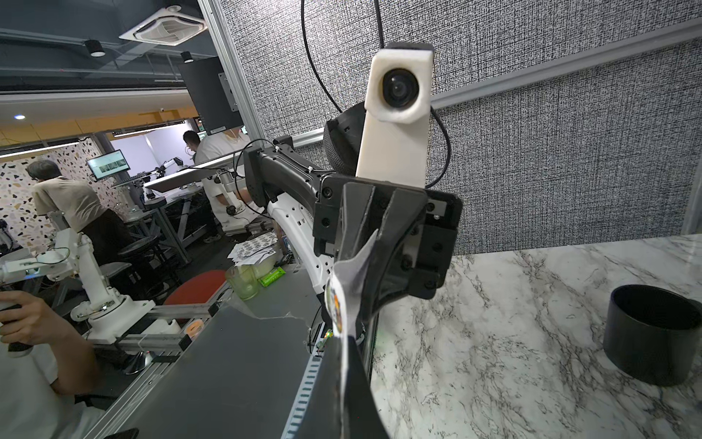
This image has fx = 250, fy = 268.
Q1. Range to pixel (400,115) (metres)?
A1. 0.136 metres

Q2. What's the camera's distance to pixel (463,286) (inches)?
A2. 23.7 inches

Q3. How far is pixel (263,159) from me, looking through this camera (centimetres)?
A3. 42.4 centimetres

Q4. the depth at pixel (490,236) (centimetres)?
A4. 73.4 centimetres

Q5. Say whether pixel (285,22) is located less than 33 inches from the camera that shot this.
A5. Yep

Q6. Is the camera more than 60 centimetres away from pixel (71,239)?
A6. Yep

